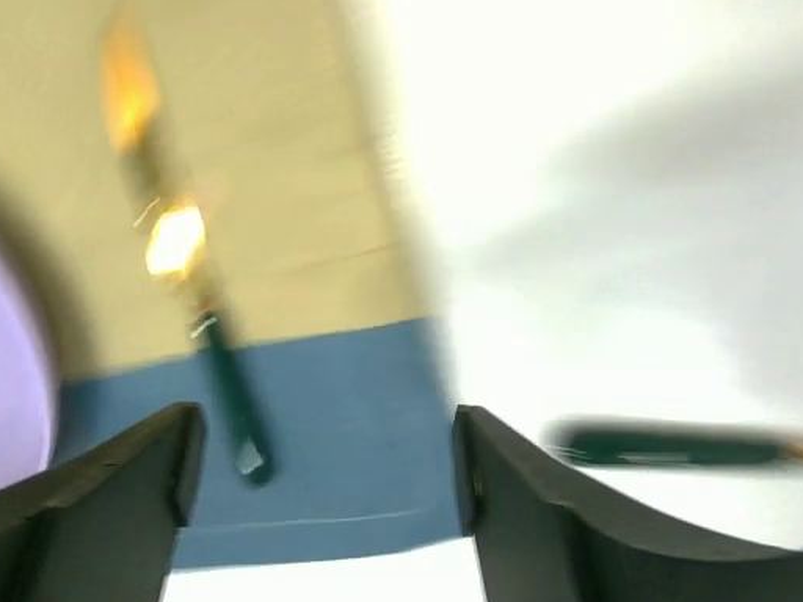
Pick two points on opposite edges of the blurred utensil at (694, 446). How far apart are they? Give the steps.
Physical size ~ 1.6 cm
Opposite edges: (694, 467), (695, 426)
Size in the image = sqrt((695 - 694)**2 + (467 - 426)**2) = 41 px
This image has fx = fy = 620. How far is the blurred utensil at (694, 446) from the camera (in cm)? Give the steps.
Depth = focal length * physical size / size in the image = 620 * 1.6 / 41 = 24.2 cm
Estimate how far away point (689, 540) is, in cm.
7.0
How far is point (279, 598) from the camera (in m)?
0.305
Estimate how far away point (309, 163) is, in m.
0.229
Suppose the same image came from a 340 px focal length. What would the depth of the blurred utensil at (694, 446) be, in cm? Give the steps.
Depth = focal length * physical size / size in the image = 340 * 1.6 / 41 = 13.3 cm
